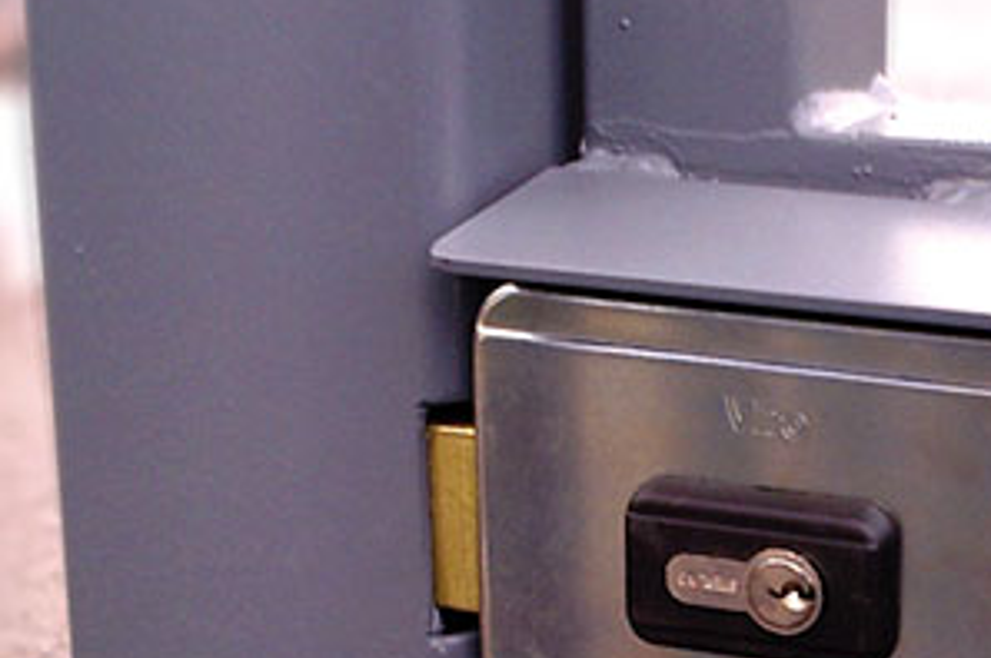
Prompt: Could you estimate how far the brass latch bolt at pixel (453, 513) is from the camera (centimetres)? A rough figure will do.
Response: 82 centimetres.

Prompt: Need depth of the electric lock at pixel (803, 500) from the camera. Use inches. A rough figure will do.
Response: 31 inches.

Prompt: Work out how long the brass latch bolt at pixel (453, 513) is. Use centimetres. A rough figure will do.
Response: 4 centimetres.

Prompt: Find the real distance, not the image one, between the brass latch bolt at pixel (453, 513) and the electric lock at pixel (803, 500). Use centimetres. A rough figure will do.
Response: 8 centimetres.

